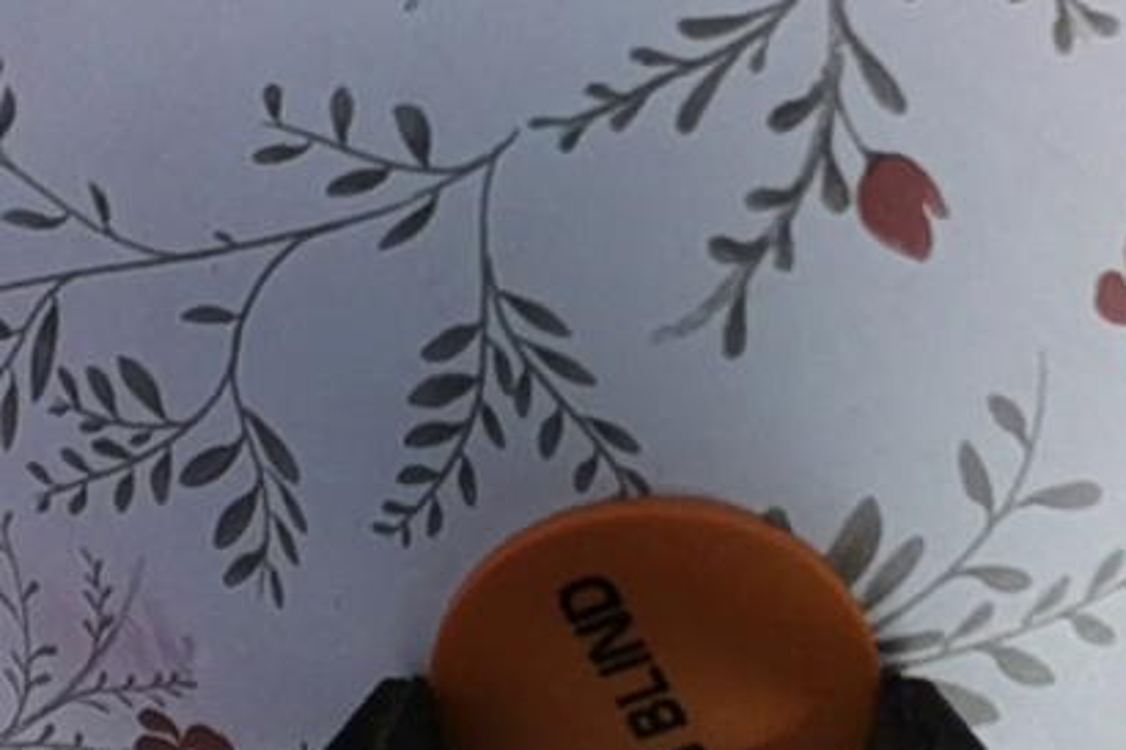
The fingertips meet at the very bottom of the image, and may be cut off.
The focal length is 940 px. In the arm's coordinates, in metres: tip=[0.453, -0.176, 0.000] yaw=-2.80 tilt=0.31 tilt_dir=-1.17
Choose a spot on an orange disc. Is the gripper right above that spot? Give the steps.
Orange disc: at (655, 674)
Where the gripper would land: (654, 725)
Gap right in the picture ≈ 0.000 m
Gap up in the picture ≈ 0.009 m
Picture right, in the arm's axes = (cos(yaw), sin(yaw)) = (cos(-2.80), sin(-2.80)) = (-0.942, -0.335)
Picture up, in the arm's axes = (-sin(yaw), cos(yaw)) = (0.335, -0.942)
Move = gap right × picture right + gap up × picture up = 0.000 × (-0.942, -0.335) + 0.009 × (0.335, -0.942) = (0.003, -0.008) m
Target = tip + move = (0.453, -0.176) + (0.003, -0.008) = (0.456, -0.184) m
Distance to move = √(0.003² + (-0.008)²) = 0.009 m
Lined up (within 0.02 m)? 0.009 < 0.02, so yes
